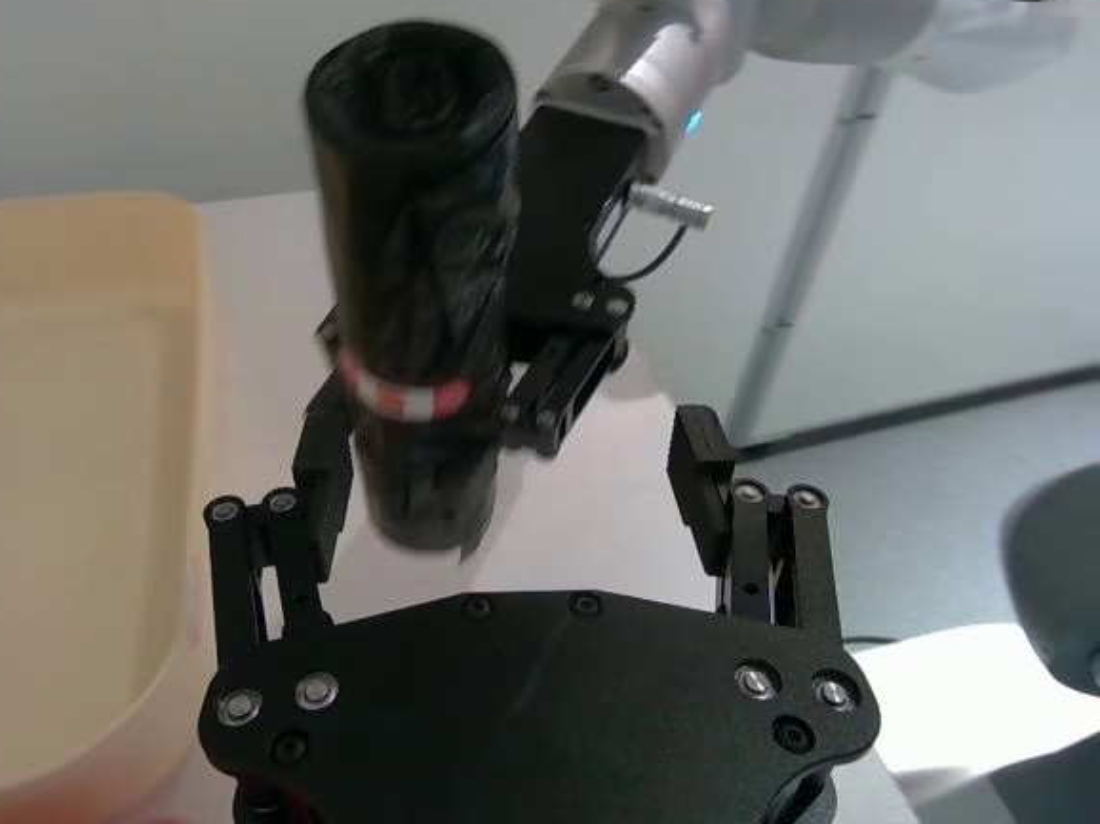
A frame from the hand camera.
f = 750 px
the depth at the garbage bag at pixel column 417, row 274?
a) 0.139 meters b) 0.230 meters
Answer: a
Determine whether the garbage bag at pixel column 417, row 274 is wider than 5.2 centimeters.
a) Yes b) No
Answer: b
